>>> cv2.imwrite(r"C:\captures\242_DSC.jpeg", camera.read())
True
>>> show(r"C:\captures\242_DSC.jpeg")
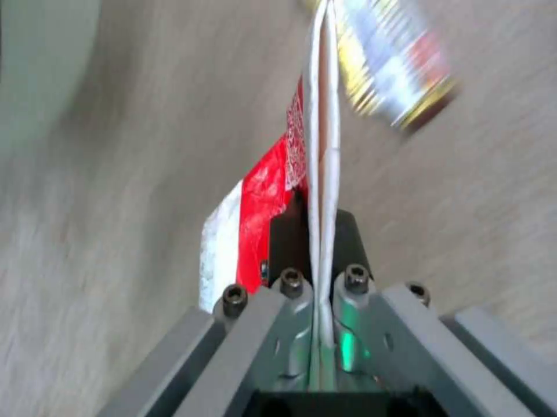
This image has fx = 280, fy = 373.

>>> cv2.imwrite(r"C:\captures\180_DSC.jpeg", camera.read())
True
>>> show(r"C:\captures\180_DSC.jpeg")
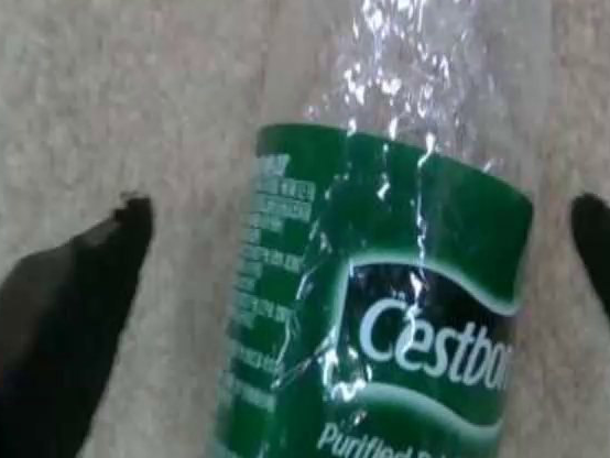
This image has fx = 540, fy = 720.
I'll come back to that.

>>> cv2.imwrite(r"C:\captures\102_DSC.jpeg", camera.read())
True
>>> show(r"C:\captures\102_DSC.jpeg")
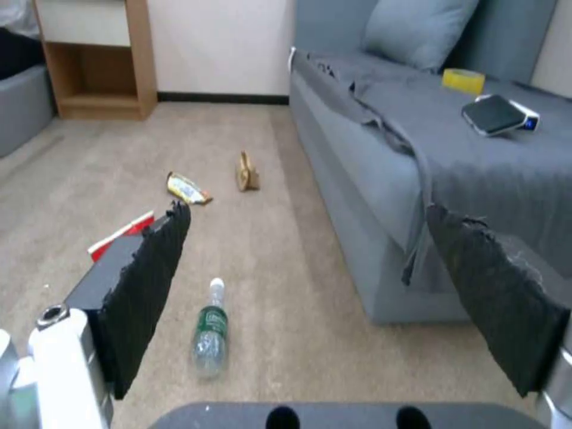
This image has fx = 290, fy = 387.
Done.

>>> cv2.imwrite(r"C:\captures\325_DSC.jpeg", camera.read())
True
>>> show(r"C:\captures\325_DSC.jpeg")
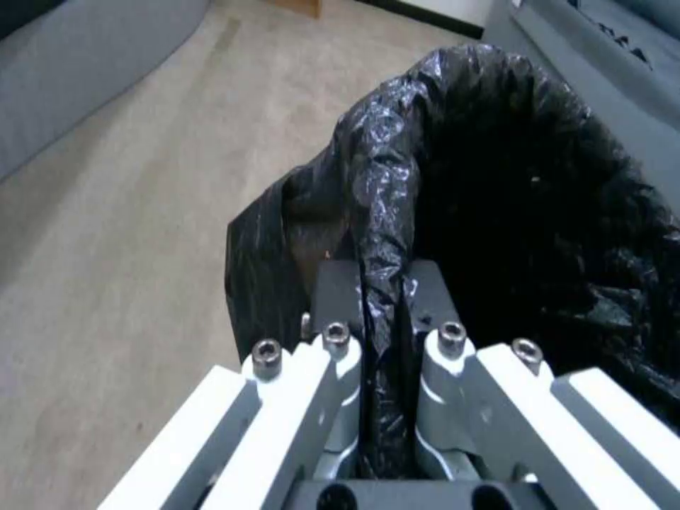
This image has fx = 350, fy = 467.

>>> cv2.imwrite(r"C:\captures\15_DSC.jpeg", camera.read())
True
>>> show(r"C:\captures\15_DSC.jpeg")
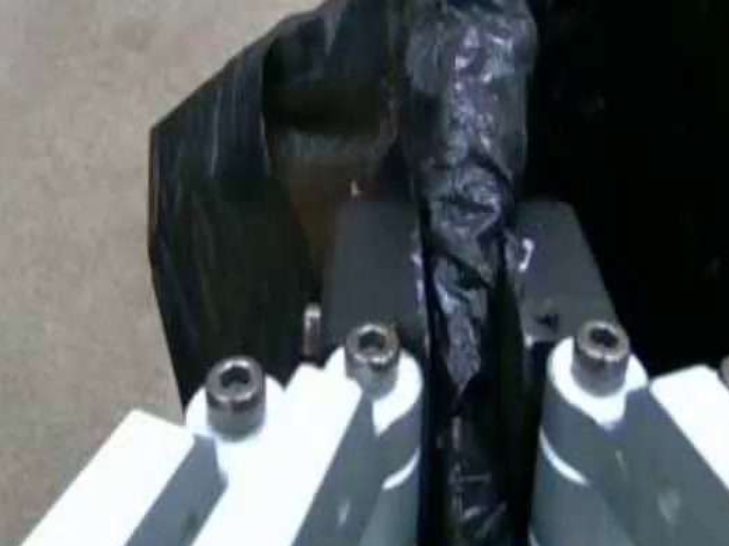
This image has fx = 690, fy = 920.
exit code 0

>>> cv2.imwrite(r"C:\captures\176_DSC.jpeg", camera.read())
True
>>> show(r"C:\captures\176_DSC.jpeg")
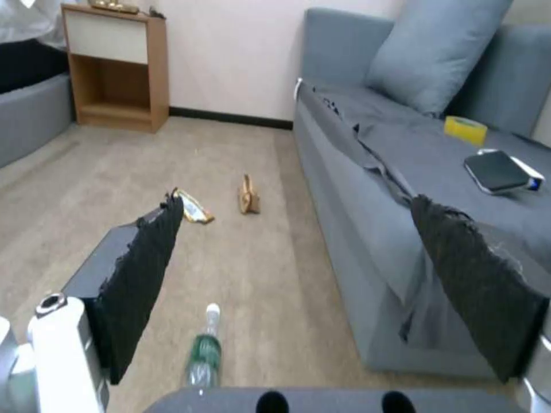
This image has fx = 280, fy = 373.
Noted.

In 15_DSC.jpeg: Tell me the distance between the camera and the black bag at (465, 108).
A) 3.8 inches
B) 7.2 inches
A
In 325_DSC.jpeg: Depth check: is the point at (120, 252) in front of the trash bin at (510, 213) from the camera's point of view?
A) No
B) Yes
A
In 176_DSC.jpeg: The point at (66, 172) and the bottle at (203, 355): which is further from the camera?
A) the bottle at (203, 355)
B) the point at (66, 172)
B
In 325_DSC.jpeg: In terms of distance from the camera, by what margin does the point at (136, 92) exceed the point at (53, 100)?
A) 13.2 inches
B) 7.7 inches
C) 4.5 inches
B
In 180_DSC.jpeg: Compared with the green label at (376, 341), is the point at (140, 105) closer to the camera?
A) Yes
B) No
B
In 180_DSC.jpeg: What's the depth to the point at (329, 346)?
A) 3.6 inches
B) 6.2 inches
A
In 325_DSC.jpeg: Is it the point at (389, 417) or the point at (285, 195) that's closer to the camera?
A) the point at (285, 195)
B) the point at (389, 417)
B
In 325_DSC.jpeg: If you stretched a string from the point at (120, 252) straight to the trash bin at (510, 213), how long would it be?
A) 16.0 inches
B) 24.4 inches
B
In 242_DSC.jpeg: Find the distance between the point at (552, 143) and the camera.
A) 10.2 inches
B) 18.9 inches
A
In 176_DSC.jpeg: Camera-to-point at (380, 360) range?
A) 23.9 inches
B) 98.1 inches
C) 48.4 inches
A
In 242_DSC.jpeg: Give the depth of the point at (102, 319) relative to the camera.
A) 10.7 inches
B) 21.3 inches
A
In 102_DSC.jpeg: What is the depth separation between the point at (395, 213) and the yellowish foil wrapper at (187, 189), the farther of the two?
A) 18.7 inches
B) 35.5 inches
A
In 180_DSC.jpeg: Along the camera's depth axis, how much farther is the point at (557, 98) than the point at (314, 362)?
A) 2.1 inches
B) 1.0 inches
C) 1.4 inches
A
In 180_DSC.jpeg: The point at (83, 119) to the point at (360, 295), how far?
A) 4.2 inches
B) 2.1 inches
A
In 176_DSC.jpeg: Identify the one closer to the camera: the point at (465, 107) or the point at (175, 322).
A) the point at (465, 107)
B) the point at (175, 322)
B
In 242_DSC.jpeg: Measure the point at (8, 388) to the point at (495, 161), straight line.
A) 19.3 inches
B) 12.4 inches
A
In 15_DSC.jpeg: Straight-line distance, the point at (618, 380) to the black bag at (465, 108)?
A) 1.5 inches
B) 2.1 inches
A
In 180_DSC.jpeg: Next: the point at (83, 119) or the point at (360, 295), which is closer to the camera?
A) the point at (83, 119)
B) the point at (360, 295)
B
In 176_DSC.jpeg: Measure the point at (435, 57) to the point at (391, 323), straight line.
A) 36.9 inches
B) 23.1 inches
A
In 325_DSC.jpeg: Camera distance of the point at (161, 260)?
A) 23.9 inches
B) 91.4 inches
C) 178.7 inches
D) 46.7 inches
A
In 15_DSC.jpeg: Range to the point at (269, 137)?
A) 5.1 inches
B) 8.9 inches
A
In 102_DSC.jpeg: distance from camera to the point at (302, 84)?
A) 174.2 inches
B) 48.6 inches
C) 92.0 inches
B
